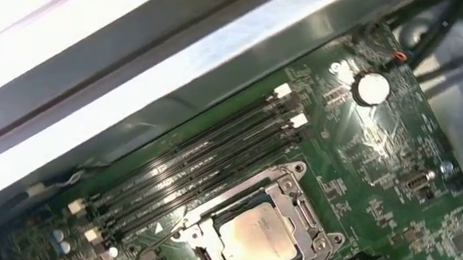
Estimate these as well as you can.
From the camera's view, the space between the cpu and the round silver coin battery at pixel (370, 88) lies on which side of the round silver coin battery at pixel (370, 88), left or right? left
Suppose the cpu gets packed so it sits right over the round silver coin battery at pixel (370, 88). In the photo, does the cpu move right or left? right
